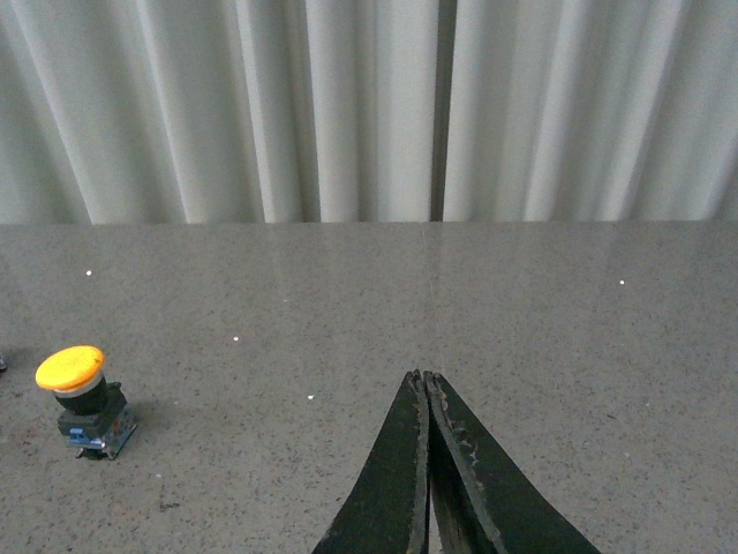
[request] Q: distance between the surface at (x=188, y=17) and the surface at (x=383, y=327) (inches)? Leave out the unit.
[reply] 17
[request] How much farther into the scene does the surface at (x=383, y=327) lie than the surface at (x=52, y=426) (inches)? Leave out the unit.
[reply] 4
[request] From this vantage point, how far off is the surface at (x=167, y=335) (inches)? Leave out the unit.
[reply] 17
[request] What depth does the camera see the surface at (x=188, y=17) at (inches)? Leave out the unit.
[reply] 22
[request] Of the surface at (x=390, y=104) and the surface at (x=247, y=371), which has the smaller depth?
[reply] surface at (x=247, y=371)
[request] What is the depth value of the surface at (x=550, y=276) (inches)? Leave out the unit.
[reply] 21
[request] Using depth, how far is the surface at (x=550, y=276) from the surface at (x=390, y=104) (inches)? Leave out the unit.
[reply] 12
